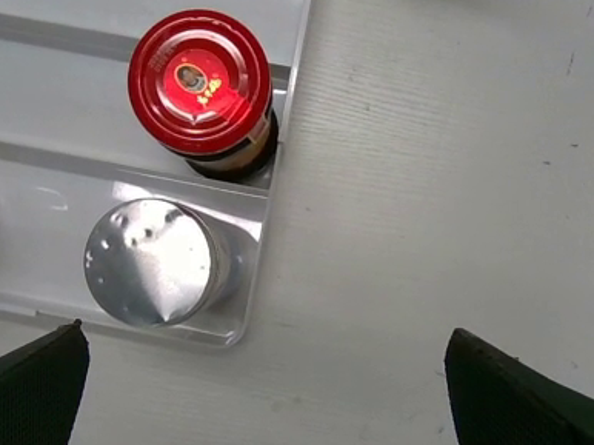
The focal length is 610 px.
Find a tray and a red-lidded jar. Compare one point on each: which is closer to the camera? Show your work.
Tray: at (20, 0), depth: about 41.2 cm
Red-lidded jar: at (199, 70), depth: about 27.5 cm
Depths: 27.5 < 41.2
Answer: red-lidded jar
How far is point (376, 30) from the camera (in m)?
0.412
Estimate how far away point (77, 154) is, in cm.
41.3
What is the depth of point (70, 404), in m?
0.141
